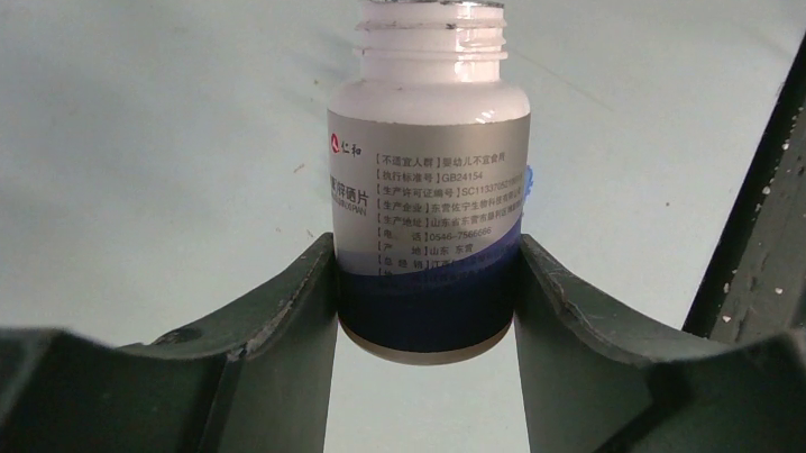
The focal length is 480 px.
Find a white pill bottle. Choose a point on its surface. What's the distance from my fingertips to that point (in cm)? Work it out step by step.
Where the fingertips would meet: at (432, 245), depth ≈ 14.9 cm
White pill bottle: at (429, 120), depth ≈ 10.0 cm
Ahead = object depth - fingertip depth = 10.0 - 14.9 = -4.9 cm
Right of the fingertips ≈ 0.0 cm
Down from the fingertips ≈ -3.2 cm
Total distance = √(ahead² + right² + down²) = √((-4.9)² + 0.0² + (-3.2)²) = 5.9 cm
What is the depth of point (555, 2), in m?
0.301
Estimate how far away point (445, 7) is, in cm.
9.9
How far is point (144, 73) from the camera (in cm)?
27.1
